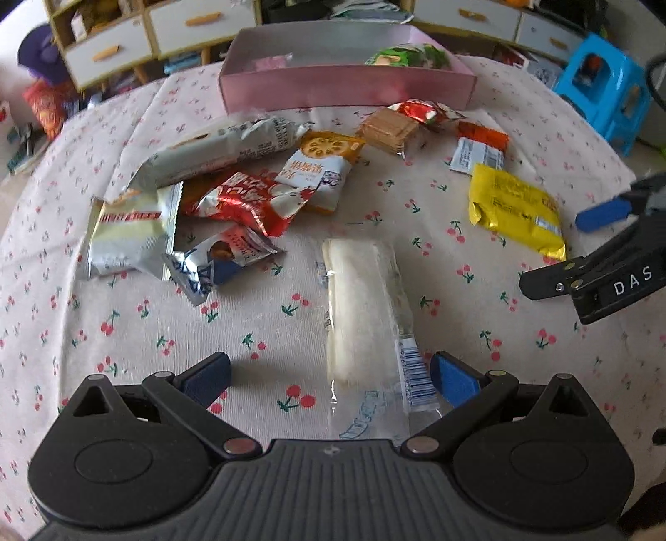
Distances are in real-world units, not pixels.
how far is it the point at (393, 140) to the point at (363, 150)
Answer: 26 mm
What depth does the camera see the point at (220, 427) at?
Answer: 66 mm
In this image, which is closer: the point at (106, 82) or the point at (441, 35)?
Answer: the point at (106, 82)
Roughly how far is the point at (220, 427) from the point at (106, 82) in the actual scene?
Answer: 1410 mm
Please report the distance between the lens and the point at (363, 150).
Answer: 232 mm
